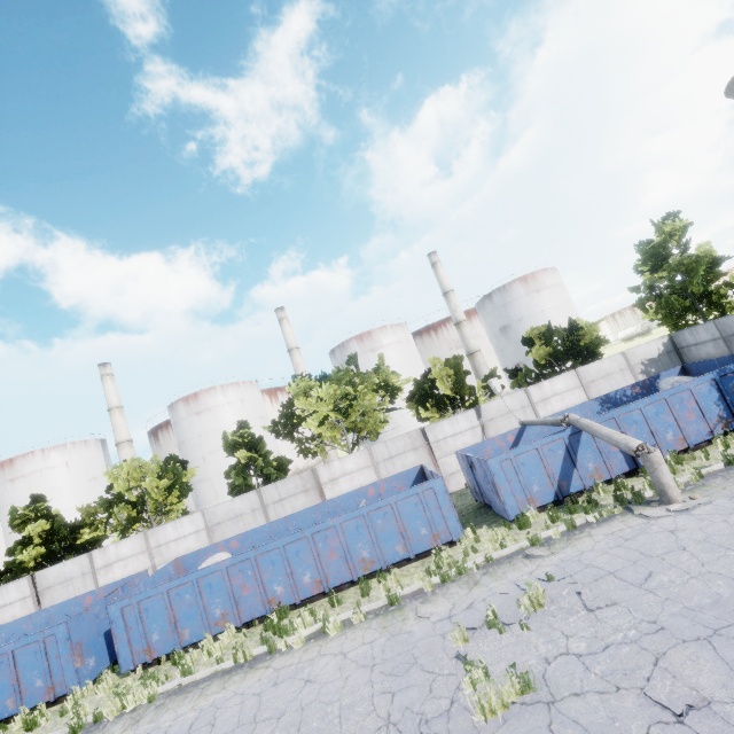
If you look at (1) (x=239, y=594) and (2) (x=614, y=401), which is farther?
(2) (x=614, y=401)

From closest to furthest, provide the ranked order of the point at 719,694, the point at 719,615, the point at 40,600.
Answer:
the point at 719,694, the point at 719,615, the point at 40,600

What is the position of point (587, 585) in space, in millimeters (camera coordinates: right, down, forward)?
(4686, 4637, 7789)

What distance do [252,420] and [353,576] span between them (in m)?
42.8

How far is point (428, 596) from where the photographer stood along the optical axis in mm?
9742

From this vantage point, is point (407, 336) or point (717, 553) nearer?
point (717, 553)

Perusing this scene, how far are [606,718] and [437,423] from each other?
48.5ft

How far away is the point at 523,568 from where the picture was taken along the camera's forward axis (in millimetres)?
9406

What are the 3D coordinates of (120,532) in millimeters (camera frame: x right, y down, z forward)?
(-13563, 9137, 20234)

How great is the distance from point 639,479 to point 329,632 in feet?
35.5

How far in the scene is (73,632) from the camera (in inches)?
468

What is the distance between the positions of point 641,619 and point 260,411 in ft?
170

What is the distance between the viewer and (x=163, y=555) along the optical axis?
18.7 metres

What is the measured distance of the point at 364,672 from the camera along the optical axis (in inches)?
302

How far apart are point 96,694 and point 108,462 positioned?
5474 centimetres

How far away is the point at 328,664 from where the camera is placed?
841 centimetres

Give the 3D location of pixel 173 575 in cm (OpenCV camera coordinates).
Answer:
(-822, 886, 1562)

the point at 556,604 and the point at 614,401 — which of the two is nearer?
the point at 556,604

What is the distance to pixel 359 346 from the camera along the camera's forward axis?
51094 millimetres

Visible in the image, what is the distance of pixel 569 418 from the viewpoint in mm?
13000

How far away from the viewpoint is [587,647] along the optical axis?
6.19 metres

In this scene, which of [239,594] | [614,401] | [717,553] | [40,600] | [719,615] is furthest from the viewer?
[40,600]

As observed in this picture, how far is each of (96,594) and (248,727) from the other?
12.9 m
